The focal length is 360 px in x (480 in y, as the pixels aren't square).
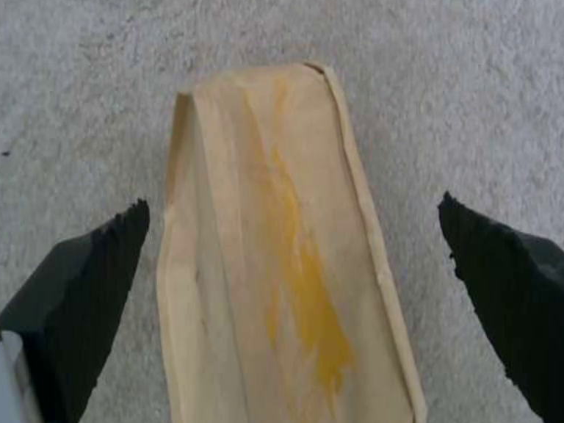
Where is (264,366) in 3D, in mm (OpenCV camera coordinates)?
(-7, 43, 132)

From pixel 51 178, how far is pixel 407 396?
0.707 feet

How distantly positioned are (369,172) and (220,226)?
0.410 feet

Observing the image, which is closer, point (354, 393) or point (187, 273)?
point (354, 393)

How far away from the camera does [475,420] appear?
0.213 metres

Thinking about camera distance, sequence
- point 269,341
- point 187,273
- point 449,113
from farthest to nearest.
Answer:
point 449,113, point 187,273, point 269,341

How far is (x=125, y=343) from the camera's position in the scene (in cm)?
20.3

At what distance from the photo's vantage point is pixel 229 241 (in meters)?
0.135

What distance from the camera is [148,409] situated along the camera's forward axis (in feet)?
0.651

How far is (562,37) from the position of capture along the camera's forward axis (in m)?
0.256

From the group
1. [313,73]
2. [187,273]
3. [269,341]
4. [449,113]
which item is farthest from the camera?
[449,113]

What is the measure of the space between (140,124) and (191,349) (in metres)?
0.111

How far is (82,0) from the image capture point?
0.232m

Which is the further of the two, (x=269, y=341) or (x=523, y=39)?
(x=523, y=39)

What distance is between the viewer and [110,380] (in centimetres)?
19.9

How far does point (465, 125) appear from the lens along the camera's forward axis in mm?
240

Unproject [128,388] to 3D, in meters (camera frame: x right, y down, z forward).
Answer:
(-0.088, 0.076, 0.199)

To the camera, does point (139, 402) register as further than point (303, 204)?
Yes

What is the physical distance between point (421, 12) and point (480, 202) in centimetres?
10.5

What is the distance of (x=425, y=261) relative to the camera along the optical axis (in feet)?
0.736

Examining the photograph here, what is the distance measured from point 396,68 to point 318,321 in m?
0.160

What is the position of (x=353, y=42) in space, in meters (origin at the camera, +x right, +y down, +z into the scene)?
(0.047, -0.086, 0.243)

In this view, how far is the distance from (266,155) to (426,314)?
135mm
